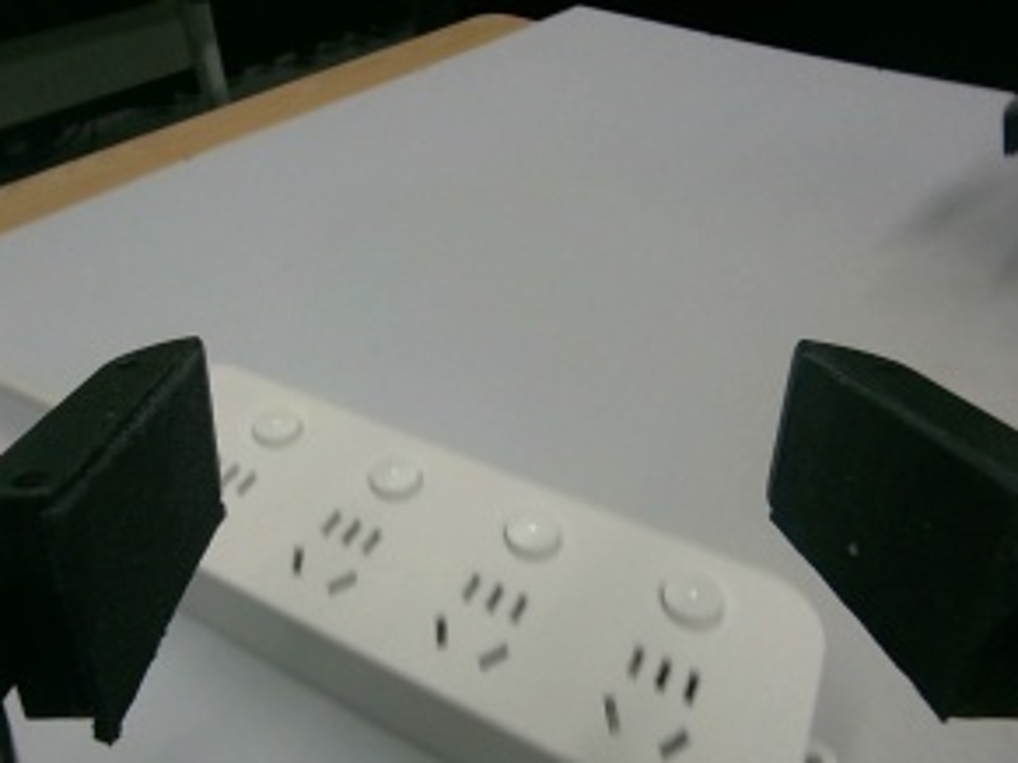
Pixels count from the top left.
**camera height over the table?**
The camera is at 18.7 centimetres.

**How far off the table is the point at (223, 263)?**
Its height is 0.0 centimetres.

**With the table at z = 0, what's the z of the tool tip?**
I'd estimate 11.8 centimetres.

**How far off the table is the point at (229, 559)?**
Its height is 3.0 centimetres.

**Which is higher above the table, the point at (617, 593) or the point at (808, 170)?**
The point at (617, 593) is higher.

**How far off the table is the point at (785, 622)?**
It's 3.0 centimetres up.

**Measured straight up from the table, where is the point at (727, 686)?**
It's 3.0 centimetres up.

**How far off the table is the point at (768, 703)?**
It's 3.0 centimetres up.

